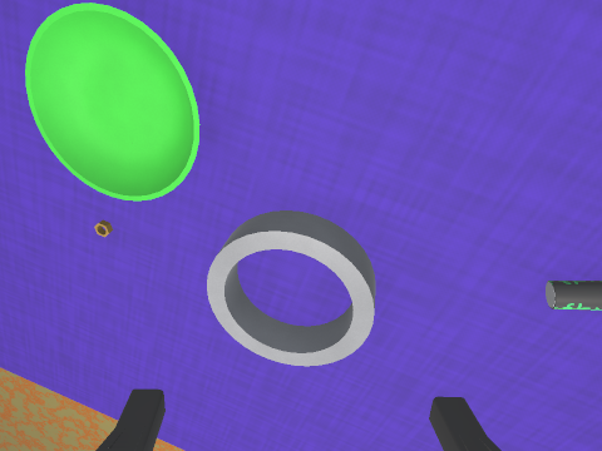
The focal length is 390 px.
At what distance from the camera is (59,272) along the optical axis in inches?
11.28

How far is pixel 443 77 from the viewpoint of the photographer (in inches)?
6.91

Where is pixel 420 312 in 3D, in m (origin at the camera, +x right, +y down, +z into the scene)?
(0.070, 0.052, 0.239)

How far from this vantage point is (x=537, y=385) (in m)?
0.248

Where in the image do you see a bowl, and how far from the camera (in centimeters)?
(112, 102), 20.5 centimeters

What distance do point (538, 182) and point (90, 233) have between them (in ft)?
0.875

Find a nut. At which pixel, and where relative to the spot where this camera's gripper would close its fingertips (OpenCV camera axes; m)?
[102,231], offset (-0.134, -0.050, 0.137)

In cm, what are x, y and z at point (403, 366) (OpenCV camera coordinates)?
(6.6, 9.3, 26.3)

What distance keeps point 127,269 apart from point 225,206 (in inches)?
3.94

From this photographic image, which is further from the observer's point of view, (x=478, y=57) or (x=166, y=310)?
(x=166, y=310)

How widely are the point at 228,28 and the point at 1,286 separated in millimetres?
293

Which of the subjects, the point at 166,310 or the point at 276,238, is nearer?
the point at 276,238

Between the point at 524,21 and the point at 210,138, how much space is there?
14.9 centimetres

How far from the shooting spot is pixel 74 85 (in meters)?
0.203

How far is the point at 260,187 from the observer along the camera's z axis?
0.218 metres

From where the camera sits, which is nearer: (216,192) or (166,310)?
(216,192)

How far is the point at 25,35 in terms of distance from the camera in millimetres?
200

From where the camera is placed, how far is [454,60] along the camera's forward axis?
0.563 feet

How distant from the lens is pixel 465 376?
25.6 cm
